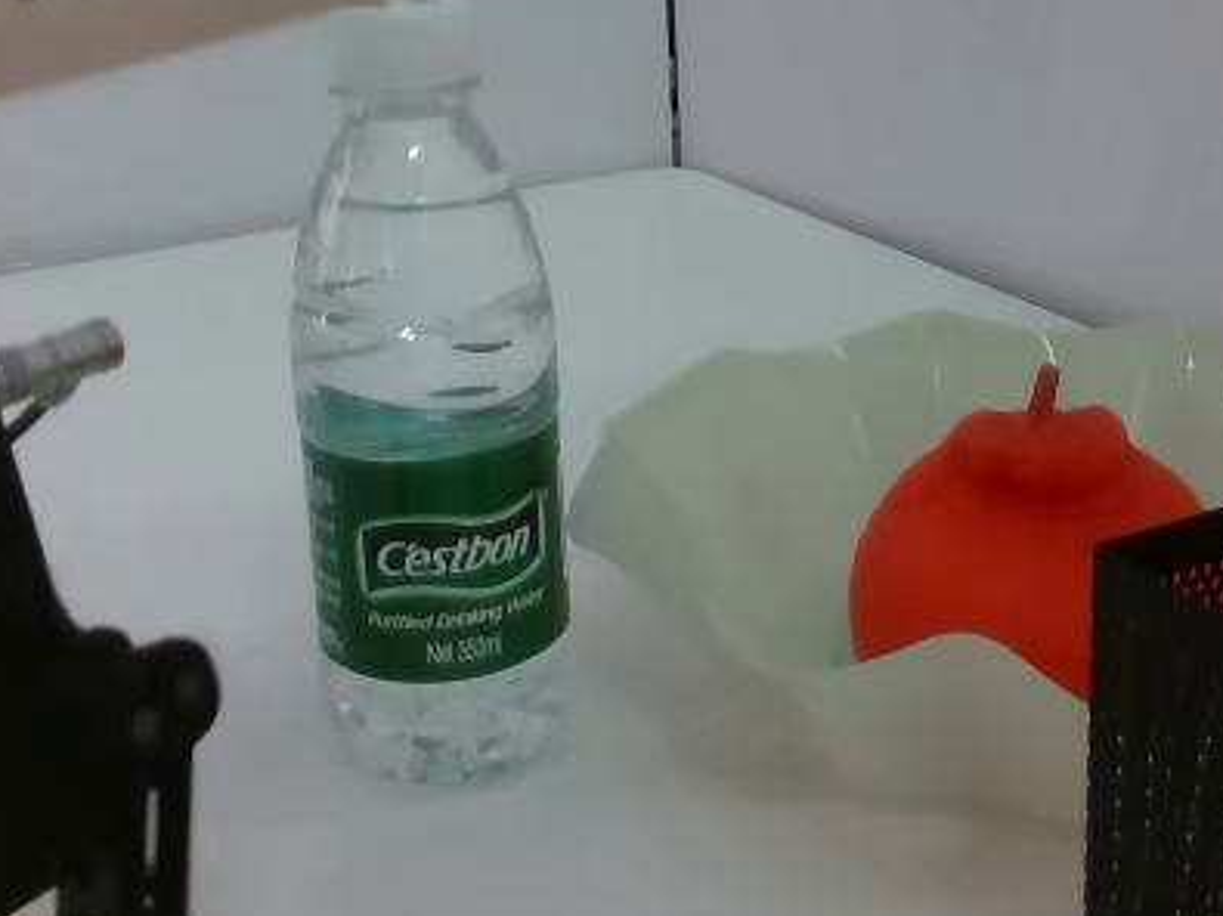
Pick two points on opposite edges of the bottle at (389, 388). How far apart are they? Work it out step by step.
Physical size ~ 5.8 cm
Endpoints: (296, 395), (556, 377)
Size in pixels = sqrt((556 - 296)**2 + (395 - 377)**2) = 261 px
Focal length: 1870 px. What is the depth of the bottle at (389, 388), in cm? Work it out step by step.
Depth = focal length * physical size / size in pixels = 1870 * 5.8 / 261 = 41.6 cm
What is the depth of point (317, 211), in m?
0.416
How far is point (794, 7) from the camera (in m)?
0.891
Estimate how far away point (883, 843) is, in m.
0.406
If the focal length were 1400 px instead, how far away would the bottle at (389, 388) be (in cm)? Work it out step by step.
Depth = focal length * physical size / size in pixels = 1400 * 5.8 / 261 = 31.1 cm
